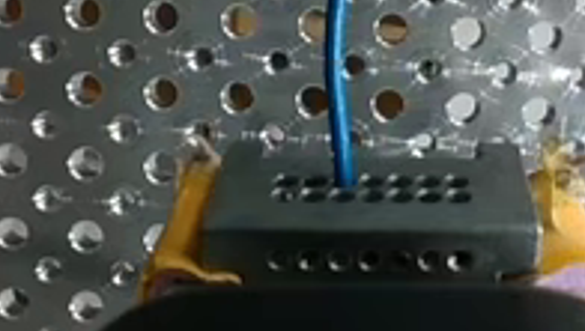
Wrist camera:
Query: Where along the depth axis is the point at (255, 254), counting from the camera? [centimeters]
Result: 11.3 cm.
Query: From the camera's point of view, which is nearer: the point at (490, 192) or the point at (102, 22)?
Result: The point at (490, 192).
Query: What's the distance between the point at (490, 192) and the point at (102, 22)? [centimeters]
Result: 14.7 cm.
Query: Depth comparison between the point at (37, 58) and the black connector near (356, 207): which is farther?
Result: The point at (37, 58).
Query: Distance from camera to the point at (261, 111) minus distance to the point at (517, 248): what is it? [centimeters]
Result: 12.7 cm.
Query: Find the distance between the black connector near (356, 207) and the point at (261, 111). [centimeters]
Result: 12.6 cm.
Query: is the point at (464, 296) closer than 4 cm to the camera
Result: Nope.
